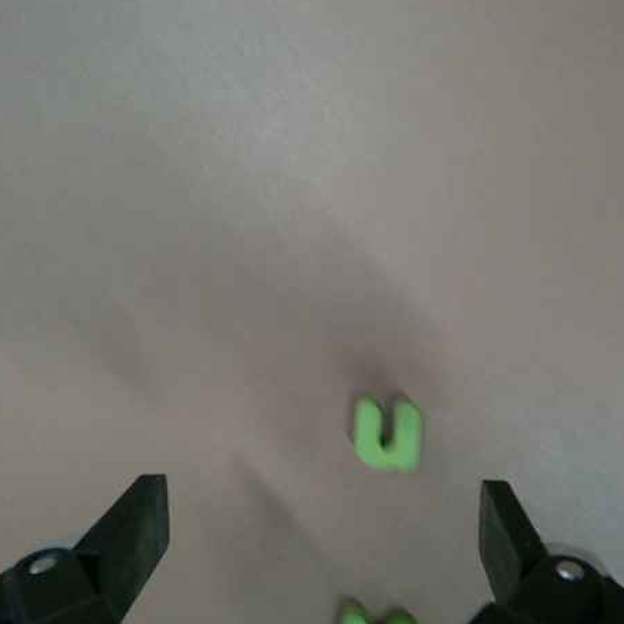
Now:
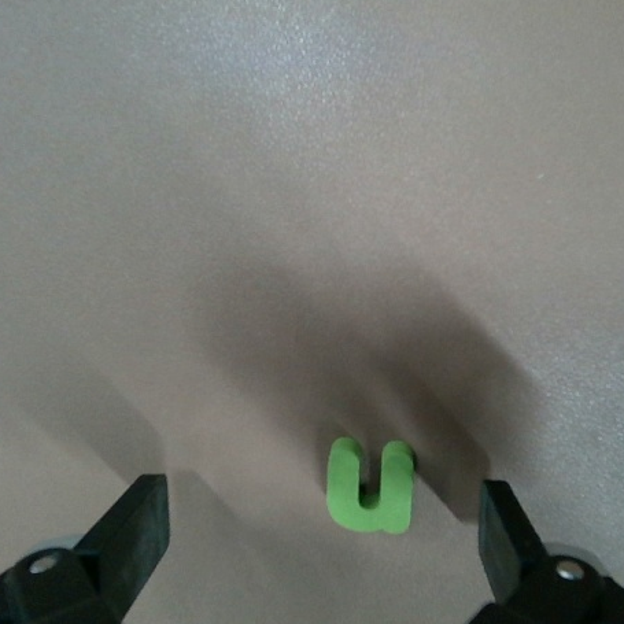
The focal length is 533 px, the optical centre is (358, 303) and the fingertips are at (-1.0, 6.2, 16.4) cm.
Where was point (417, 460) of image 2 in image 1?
[423, 418]
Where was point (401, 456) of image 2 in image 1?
[411, 411]
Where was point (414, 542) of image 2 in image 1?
[422, 483]
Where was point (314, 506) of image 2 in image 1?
[341, 451]
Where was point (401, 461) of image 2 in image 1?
[411, 415]
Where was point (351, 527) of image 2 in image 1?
[374, 467]
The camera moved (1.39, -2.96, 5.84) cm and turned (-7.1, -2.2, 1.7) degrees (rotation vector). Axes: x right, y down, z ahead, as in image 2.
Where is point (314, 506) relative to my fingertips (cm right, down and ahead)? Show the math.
Same point in image 1: (341, 451)
Lens distortion: small
With the camera's turn undone = (341, 451) rotated by (7.1, 2.2, -1.7) degrees = (365, 382)
Disparity in y = 382 - 506 = -124 px
Pixels from centre = 382 - 303 = 79 px
Depth = (focal length * move down - pixels from centre * move ahead) / disparity = (533 * (-2.96) - 79 * 5.84) / (-124) = (-1577.68 - 461.36) / (-124) = -2039.04 / (-124) = 16.4 cm
Right of the camera = (x - centre x) * depth / focal length = (314 - 358) * 16.4 / 533 = -1.4 cm
Down from the camera = (y - centre y) * depth / focal length = (506 - 303) * 16.4 / 533 = 6.2 cm
From the fingertips = (right, down, depth) - fingertips = (-1.4, 6.2, 16.4) - (-1.0, 6.2, 16.4) = (-0.4, 0.0, 0.0) cm
Would closing now pinch that exact spot? yes
